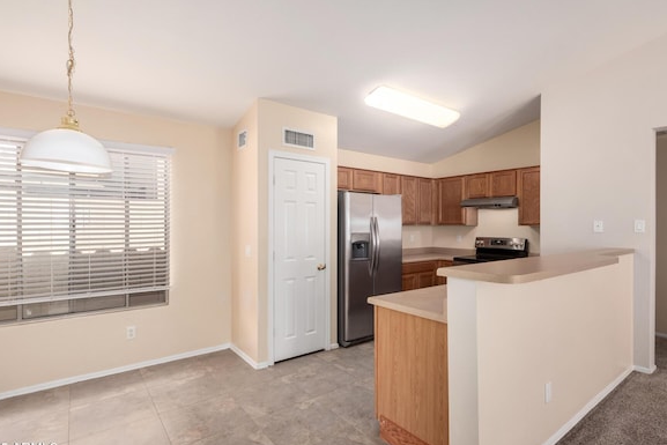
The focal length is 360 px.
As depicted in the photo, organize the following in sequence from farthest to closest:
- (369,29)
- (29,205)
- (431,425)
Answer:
(29,205)
(369,29)
(431,425)

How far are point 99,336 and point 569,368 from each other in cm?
392

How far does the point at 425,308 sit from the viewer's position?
80.2 inches

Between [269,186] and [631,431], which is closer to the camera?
[631,431]

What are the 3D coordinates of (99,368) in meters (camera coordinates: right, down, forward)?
(-2.18, 1.37, 3.43)

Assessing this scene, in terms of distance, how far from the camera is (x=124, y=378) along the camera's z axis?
338 cm

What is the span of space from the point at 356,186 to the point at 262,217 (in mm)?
1773

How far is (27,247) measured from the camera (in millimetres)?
3136

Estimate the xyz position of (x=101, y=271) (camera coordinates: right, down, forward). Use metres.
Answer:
(-2.20, 0.46, 3.47)

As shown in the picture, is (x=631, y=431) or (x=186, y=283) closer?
(x=631, y=431)

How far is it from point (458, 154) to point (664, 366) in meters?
3.70

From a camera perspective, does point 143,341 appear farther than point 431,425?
Yes

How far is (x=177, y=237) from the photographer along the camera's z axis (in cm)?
386

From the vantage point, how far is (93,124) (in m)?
3.42

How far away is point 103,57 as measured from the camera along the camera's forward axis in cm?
266

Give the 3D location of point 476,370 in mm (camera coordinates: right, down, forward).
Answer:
(662, 682, 1621)

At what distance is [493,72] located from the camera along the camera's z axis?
11.0 feet

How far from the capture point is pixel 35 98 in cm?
317

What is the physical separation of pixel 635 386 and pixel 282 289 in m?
3.23

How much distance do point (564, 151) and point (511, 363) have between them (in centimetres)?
284

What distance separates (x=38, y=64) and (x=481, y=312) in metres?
3.43

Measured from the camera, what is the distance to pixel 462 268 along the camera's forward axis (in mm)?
1674

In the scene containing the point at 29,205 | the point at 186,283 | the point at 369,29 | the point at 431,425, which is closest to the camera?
the point at 431,425
